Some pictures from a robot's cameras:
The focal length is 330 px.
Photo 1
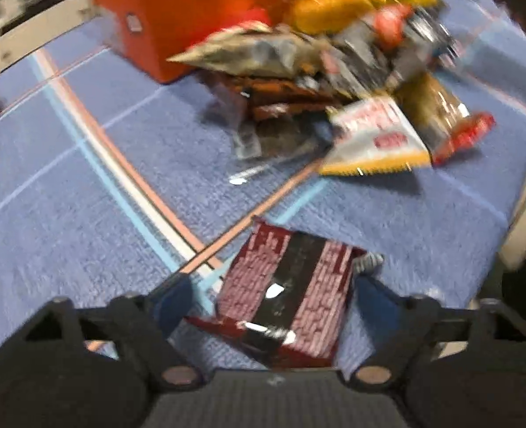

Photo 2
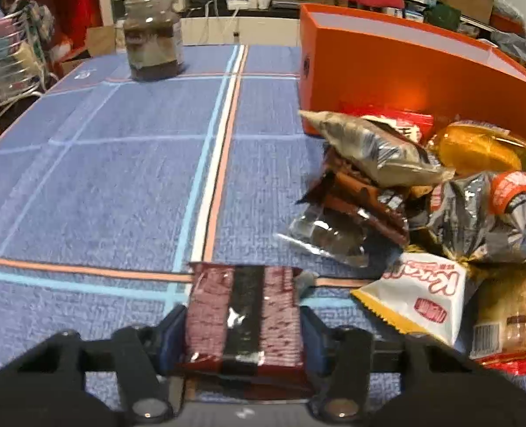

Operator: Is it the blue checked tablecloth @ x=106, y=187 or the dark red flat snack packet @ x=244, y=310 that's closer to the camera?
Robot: dark red flat snack packet
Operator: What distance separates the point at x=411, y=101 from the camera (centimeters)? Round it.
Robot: 26
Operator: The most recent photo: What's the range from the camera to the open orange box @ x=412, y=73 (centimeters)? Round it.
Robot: 24
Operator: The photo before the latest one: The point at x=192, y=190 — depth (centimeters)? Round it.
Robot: 20
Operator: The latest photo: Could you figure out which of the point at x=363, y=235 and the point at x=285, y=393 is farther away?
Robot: point at x=363, y=235
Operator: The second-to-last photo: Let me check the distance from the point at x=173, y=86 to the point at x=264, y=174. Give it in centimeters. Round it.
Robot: 13
